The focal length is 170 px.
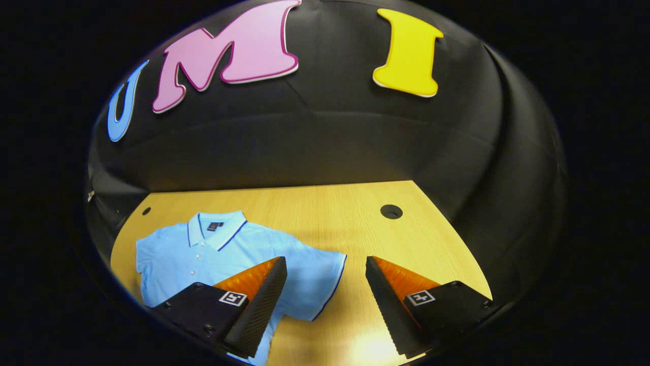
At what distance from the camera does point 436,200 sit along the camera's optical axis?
18.64 inches

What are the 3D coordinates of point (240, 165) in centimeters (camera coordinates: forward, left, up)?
(36.6, 21.3, 6.0)

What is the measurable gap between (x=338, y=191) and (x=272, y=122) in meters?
0.250

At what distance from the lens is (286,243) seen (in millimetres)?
287

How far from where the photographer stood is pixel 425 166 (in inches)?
16.41

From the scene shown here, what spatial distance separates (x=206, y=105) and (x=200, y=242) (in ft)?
1.087

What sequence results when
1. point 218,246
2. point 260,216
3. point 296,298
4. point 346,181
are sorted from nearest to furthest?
1. point 296,298
2. point 218,246
3. point 260,216
4. point 346,181

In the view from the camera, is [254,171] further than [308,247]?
Yes

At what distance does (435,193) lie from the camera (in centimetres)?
46.0

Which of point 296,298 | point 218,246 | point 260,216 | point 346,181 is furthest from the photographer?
point 346,181

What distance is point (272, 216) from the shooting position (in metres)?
0.351

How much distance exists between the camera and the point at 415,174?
44.1 centimetres

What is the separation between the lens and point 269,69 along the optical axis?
205 mm

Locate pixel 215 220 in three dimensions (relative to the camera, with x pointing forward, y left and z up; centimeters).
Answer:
(32.8, 27.4, -9.3)

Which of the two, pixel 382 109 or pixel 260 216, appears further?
pixel 260 216

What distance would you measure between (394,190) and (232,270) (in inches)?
16.94

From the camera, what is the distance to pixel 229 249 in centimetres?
25.9

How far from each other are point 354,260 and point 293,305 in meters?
0.134

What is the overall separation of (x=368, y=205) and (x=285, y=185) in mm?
227

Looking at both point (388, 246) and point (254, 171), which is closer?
point (388, 246)

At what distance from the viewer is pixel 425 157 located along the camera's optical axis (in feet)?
1.284

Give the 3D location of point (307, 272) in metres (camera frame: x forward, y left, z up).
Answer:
(0.229, 0.030, -0.157)

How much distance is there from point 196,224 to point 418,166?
2.057 ft
